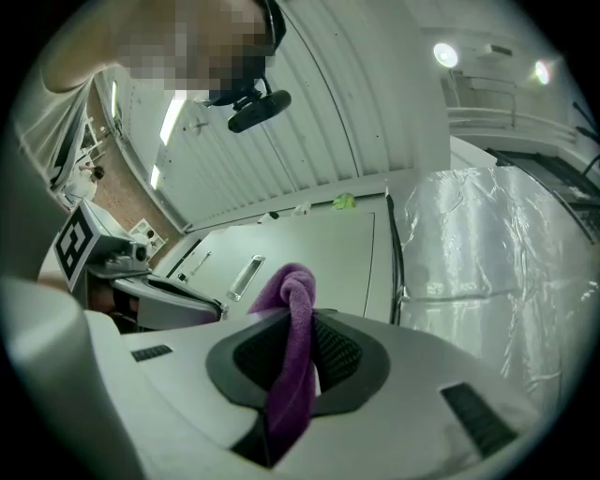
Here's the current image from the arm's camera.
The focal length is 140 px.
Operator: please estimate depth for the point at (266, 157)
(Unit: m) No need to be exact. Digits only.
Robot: 1.45
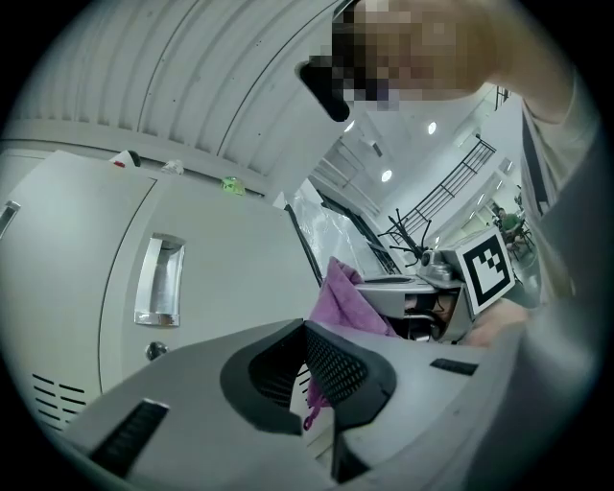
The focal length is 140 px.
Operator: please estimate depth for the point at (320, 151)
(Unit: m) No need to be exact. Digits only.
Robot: 1.06
